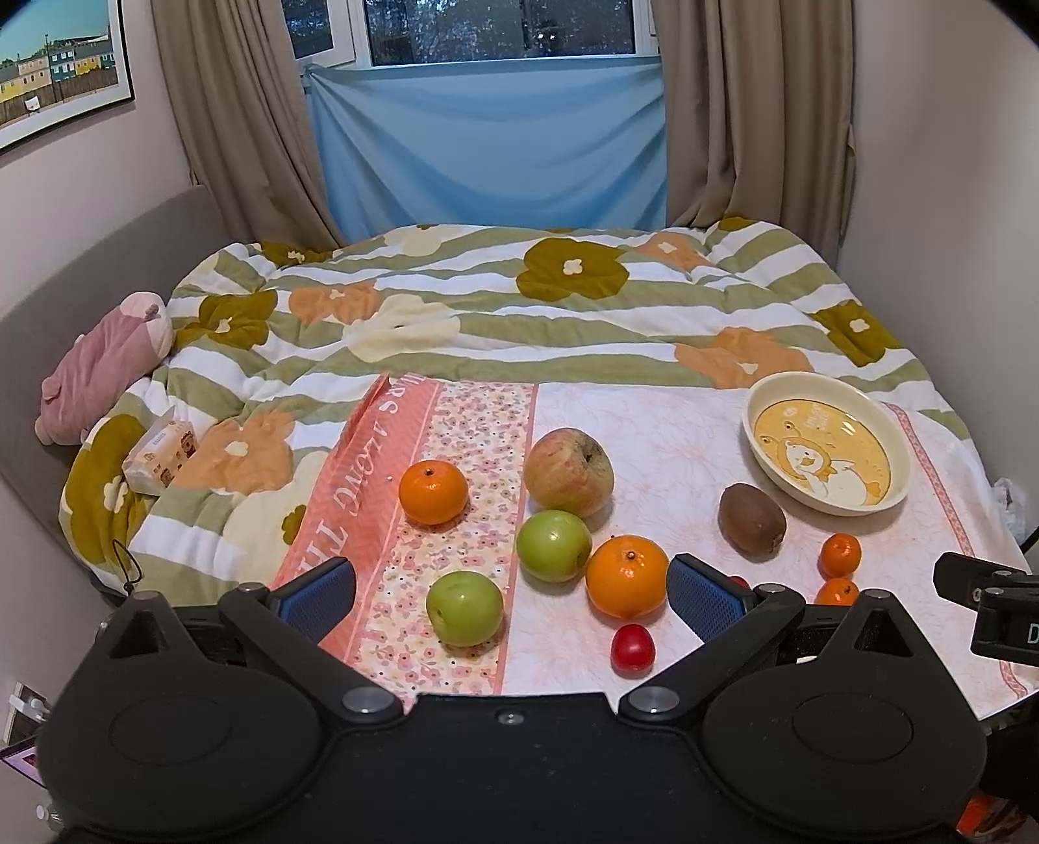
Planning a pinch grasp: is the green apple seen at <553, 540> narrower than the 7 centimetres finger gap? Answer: yes
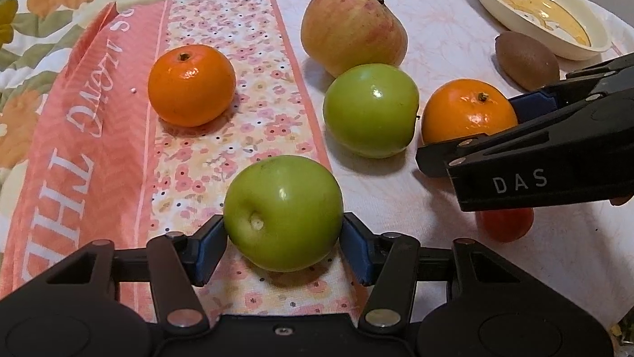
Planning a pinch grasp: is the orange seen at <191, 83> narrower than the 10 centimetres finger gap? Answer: yes
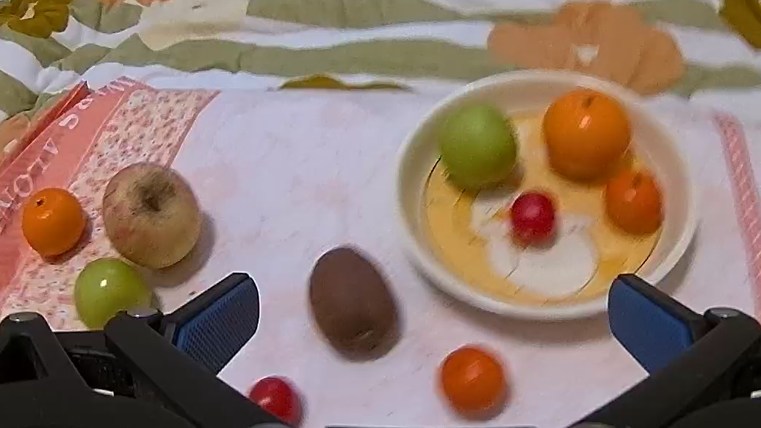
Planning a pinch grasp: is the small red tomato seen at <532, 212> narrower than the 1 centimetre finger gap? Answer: no
